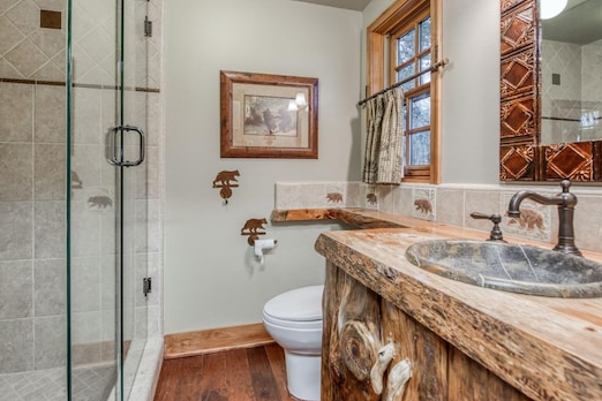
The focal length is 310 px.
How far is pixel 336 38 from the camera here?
2.19 m

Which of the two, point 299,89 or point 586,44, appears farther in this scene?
point 299,89

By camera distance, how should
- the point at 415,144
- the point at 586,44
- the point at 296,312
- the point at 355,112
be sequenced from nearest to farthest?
the point at 586,44 < the point at 296,312 < the point at 415,144 < the point at 355,112

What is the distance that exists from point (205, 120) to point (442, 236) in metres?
1.56

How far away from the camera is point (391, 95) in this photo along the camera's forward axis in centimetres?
178

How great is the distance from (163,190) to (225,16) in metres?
1.20

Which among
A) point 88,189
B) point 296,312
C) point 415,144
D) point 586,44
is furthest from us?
point 415,144

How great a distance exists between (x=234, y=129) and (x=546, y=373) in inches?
75.3

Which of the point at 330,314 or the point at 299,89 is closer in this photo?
the point at 330,314

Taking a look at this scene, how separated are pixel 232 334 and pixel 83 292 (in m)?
1.11

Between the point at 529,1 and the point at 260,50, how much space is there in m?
1.50

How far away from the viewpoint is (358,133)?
2.28 metres

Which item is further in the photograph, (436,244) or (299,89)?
(299,89)

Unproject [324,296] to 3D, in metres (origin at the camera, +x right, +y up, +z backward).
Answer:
(0.09, -0.34, -1.12)

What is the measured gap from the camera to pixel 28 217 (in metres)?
1.60

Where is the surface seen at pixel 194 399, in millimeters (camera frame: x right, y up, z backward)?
(-526, -977, -1553)

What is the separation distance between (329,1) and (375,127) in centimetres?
98

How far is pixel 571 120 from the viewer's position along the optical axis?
0.95 m

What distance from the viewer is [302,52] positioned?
6.96ft

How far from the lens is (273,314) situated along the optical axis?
1.50 m

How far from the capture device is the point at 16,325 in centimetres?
162

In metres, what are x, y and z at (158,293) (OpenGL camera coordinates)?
(-0.87, -0.56, -1.89)

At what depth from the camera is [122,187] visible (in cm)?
149
